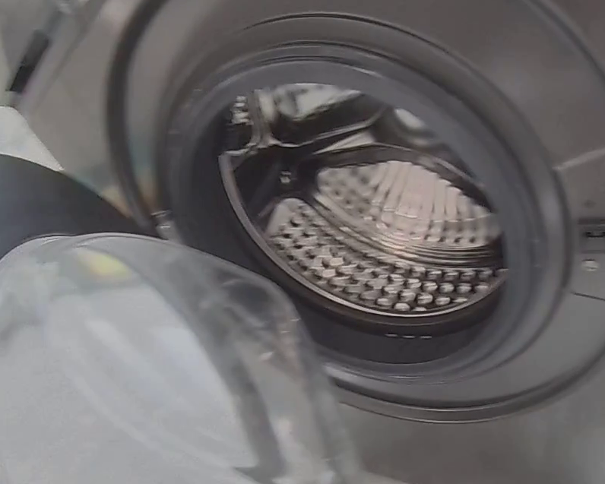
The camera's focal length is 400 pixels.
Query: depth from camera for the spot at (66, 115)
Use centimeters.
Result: 35 cm
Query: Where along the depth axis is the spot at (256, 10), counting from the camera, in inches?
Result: 9 in
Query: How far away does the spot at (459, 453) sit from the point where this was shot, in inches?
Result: 16 in
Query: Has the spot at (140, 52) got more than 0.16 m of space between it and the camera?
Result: yes
